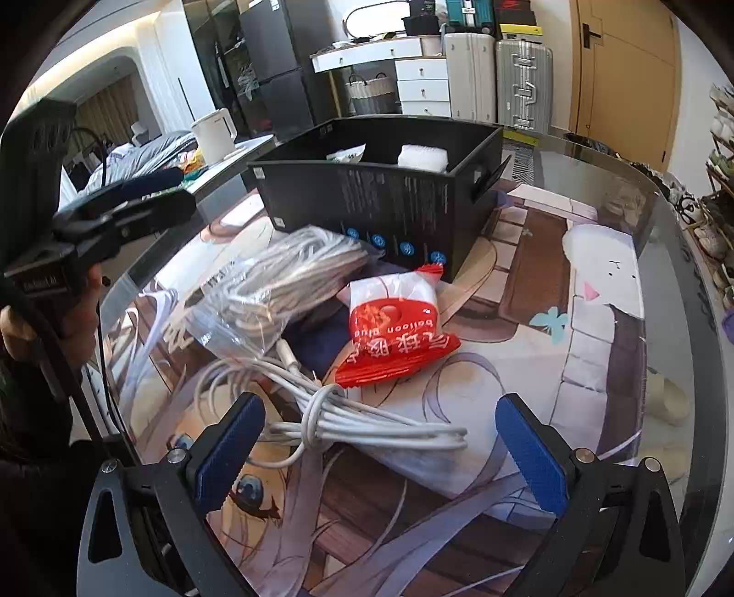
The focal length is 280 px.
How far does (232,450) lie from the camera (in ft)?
0.243

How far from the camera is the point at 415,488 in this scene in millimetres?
107

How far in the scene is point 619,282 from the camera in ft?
0.509

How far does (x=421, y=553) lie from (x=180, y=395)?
17.3cm

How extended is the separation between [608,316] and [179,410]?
0.289 m

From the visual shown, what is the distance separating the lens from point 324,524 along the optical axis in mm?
100

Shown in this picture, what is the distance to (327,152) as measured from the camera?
252 millimetres

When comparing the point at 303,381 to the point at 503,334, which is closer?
the point at 303,381

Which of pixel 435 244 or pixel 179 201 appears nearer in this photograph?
pixel 179 201

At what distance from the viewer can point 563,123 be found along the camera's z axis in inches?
55.65

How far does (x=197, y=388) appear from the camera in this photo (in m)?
0.153

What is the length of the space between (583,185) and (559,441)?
0.340 metres

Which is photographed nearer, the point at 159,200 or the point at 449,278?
the point at 159,200

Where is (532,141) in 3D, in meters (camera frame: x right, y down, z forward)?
(0.262, -0.305, 0.365)

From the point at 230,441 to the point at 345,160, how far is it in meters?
0.213

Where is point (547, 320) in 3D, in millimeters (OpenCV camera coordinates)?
(100, 2, 148)

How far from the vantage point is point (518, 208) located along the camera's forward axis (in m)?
0.221

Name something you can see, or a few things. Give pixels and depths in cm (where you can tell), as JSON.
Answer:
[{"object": "coiled white cable", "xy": [349, 423]}, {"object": "red-and-white packet", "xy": [395, 331], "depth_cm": 13.1}, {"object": "black box", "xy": [367, 202], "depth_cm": 16.0}, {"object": "illustrated mat", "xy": [597, 285], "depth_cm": 15.7}]
